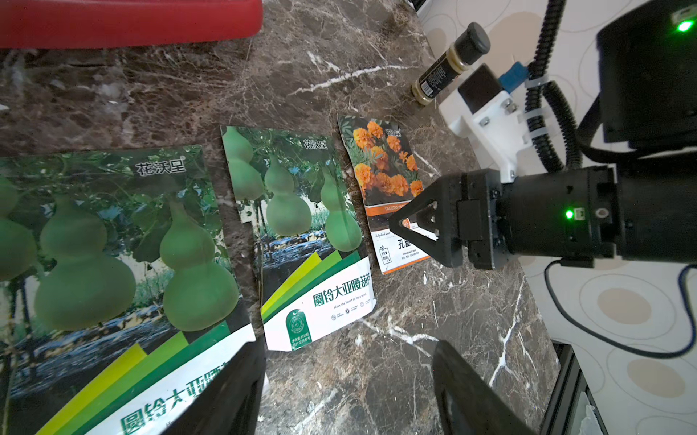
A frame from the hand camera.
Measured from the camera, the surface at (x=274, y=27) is 265 millimetres away.
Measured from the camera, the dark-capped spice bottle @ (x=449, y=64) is 333 millimetres away.
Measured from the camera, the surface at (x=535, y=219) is 161 millimetres away.
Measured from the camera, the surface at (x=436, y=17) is 513 millimetres away.
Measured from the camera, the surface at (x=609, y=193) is 140 millimetres away.
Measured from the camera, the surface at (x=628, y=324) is 402 millimetres away.
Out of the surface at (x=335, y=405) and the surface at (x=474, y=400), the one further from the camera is the surface at (x=335, y=405).
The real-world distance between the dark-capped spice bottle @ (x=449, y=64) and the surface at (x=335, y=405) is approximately 393 millimetres.
